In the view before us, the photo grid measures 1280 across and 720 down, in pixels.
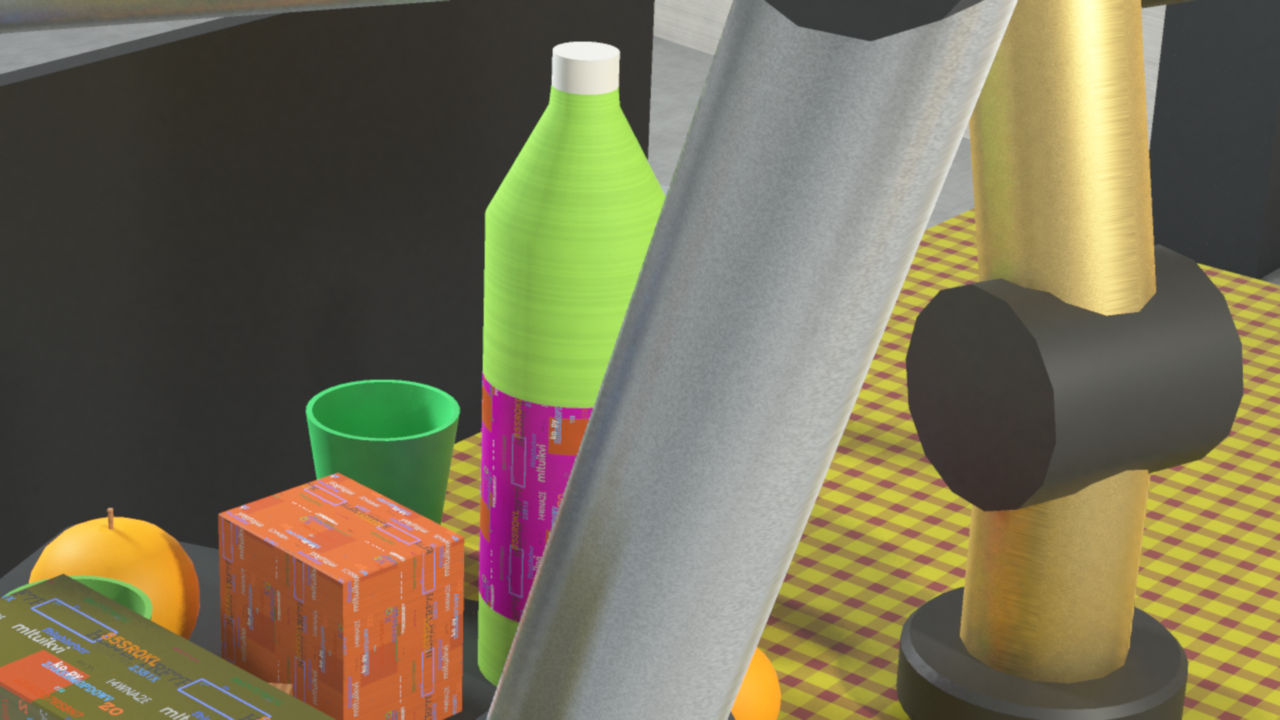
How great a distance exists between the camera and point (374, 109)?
6.291 ft

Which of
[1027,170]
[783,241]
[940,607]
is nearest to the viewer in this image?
[783,241]

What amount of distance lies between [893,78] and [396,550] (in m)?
0.571

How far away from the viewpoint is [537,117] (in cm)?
207.0

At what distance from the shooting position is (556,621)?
81.9cm

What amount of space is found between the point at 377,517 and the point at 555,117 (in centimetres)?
20.7

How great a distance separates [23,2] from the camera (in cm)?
88.0

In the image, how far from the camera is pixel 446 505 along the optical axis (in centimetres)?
149.0

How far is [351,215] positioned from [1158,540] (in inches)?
27.31

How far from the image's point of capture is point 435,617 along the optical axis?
1245 mm

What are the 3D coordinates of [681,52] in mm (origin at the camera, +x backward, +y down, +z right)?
(-4966, -567, 77)

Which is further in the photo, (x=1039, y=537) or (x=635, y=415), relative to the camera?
(x=1039, y=537)

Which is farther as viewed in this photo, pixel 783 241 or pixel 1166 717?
pixel 1166 717

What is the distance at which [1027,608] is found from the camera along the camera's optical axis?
124.7 cm

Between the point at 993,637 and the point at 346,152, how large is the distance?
0.794 meters

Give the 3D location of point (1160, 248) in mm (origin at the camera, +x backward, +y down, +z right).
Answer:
(-1255, -52, 243)

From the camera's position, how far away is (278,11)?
84.4cm
